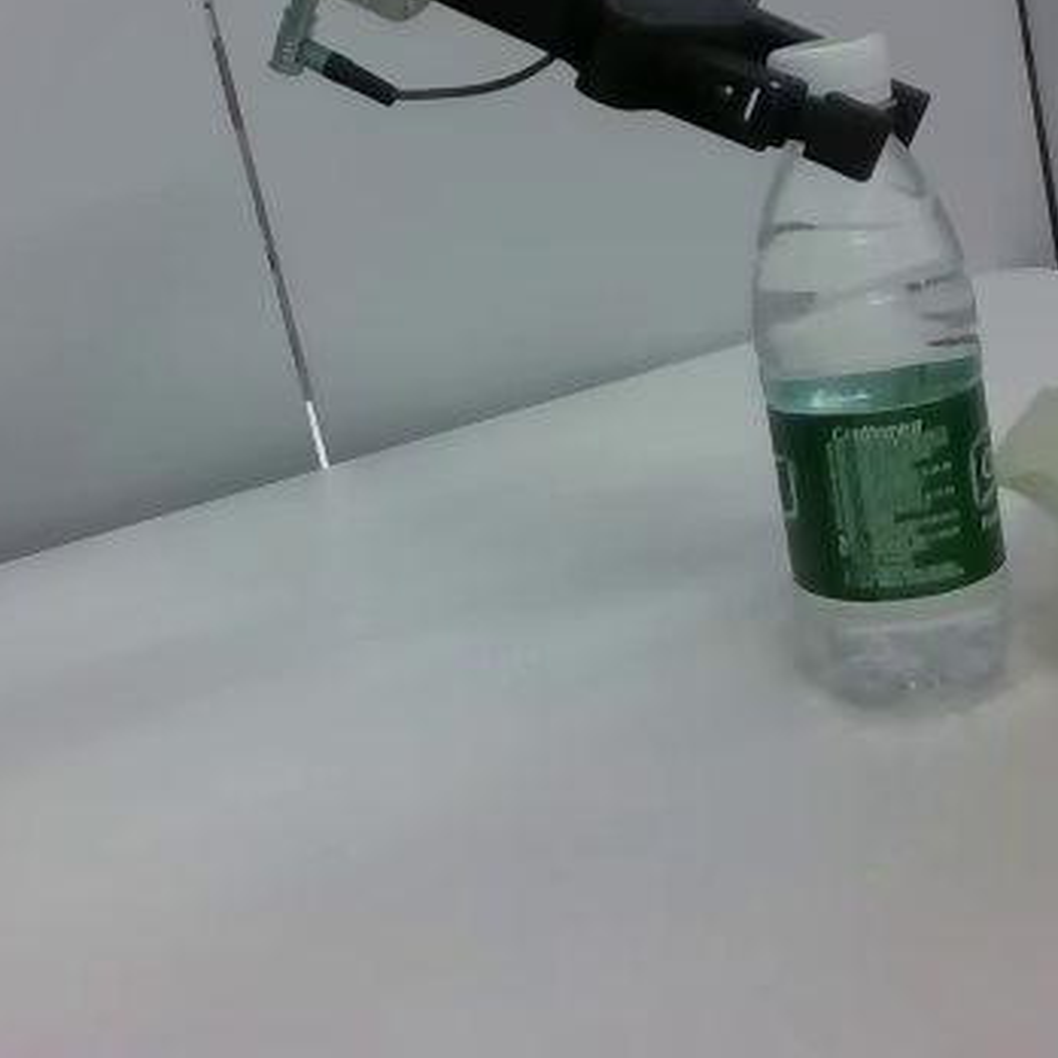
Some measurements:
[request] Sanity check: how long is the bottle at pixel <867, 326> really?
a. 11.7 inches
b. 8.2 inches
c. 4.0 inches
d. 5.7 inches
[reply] d.
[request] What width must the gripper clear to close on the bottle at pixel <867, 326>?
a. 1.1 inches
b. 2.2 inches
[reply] b.
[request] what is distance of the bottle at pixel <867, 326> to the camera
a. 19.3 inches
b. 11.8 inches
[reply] a.
